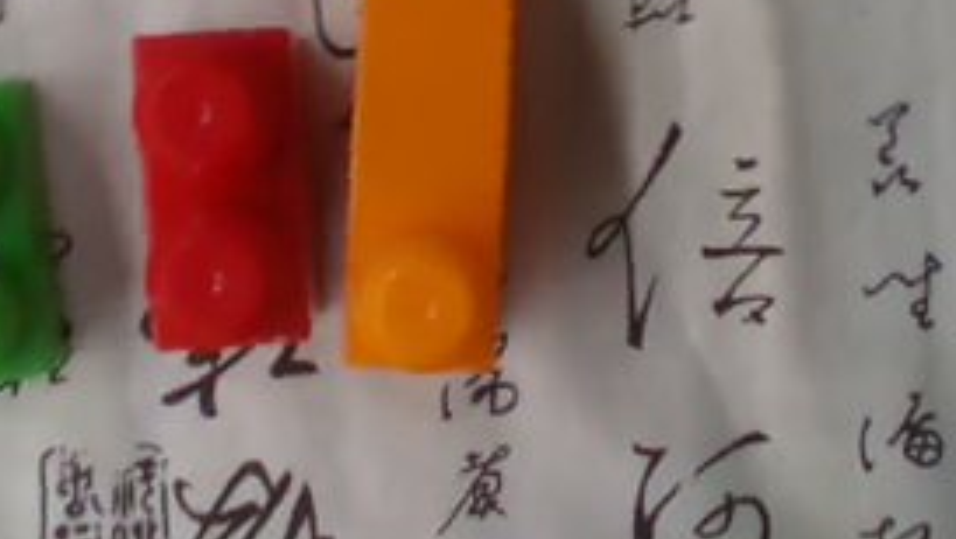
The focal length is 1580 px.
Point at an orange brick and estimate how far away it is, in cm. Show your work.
Pixel: (428, 159)
Edges: (356, 135), (506, 143)
Size in the image = √((506 - 356)² + (143 - 135)²) = 150 px
Actual size ≈ 3.0 cm
Depth = focal length · actual size / size in the image = 1580 · 3.0 / 150 = 31.6 cm
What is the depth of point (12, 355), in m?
0.32
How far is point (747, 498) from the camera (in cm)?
35.8
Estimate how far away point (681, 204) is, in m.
0.35
